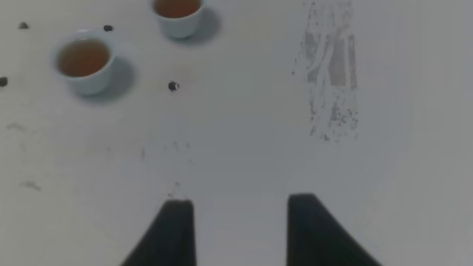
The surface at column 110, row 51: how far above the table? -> 1.4 inches
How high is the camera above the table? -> 14.3 inches
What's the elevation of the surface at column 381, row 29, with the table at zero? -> 0.0 inches
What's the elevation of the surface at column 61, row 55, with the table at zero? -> 1.4 inches
